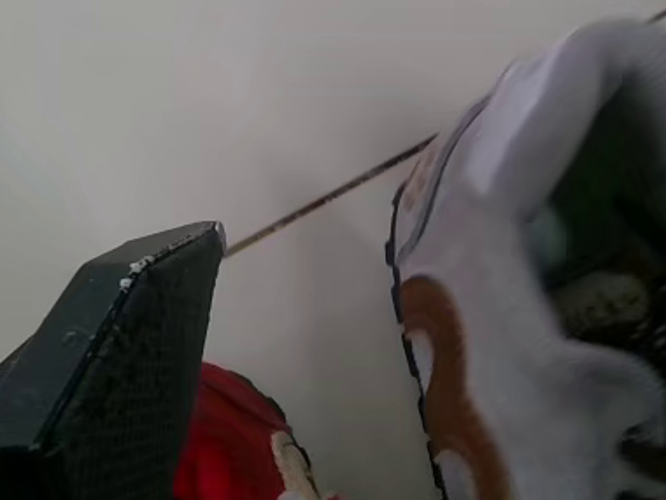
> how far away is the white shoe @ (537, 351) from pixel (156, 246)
Around 5.6 centimetres.
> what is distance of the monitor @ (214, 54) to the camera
No monitor in view.
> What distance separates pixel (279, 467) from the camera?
Around 12.2 centimetres.
